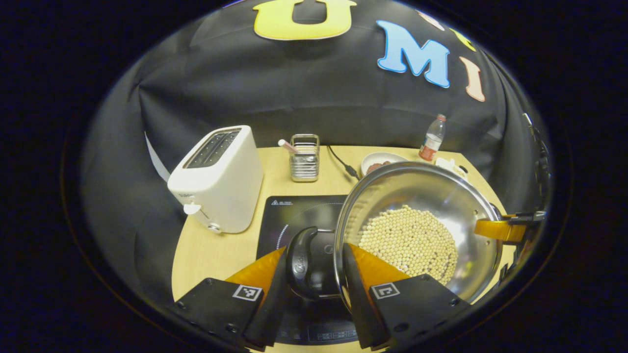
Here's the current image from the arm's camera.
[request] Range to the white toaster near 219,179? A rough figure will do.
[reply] Roughly 8 in.
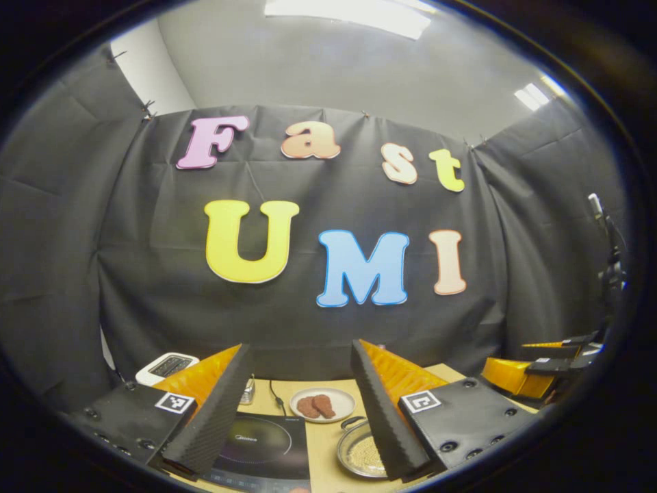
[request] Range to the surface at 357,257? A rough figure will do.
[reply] Roughly 31 in.
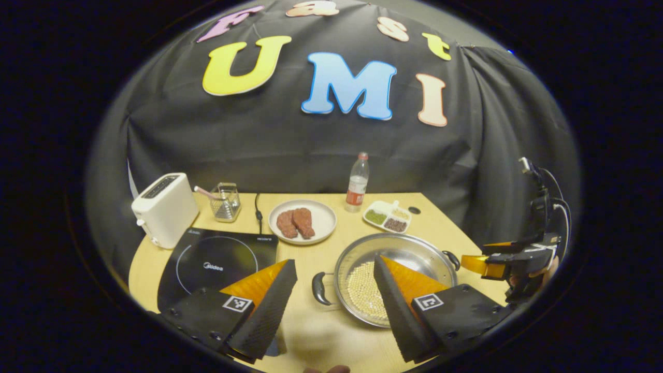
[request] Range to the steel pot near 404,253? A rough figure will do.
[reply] Roughly 15 in.
